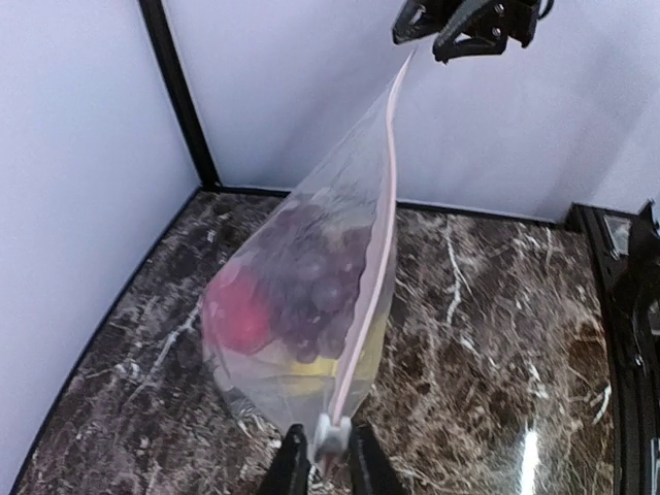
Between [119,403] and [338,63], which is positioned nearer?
[119,403]

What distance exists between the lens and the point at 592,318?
1.212ft

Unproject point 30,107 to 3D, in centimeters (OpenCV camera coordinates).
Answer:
(-38.3, -18.5, 32.9)

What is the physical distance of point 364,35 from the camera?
0.446 metres

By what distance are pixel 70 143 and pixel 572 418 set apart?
73.5 cm

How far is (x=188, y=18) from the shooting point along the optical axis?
0.482m

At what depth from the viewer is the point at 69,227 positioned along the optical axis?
427 mm

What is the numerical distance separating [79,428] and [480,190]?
28.50 inches

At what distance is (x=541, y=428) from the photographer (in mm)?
296

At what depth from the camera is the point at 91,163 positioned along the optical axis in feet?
1.474

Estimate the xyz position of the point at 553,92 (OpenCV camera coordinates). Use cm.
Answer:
(34.1, -23.0, 40.8)

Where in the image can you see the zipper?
(375, 248)

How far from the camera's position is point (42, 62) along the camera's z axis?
1.072 ft

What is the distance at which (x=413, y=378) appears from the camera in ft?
1.202

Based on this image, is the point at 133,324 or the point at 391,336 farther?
the point at 133,324

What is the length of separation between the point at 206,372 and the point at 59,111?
0.413 metres

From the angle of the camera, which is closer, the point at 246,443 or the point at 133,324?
the point at 246,443

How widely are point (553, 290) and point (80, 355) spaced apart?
704 millimetres
